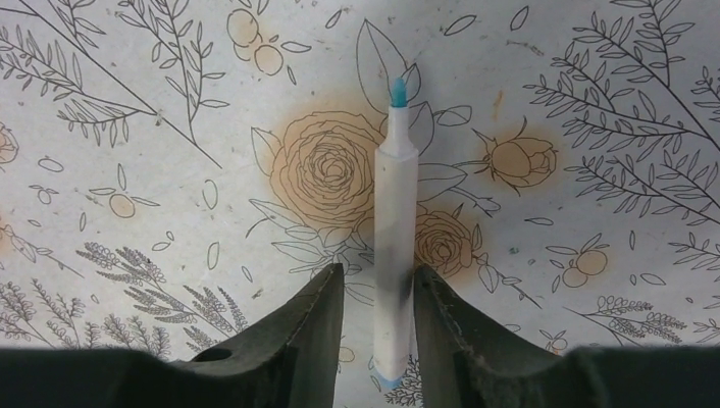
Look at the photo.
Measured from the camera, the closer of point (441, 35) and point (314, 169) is point (441, 35).
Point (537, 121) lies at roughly 12.4 centimetres from the camera.
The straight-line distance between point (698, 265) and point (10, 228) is 24.1 centimetres.
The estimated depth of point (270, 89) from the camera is 13.0 centimetres.
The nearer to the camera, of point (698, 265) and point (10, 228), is point (698, 265).
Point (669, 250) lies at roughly 13.6 centimetres from the camera.
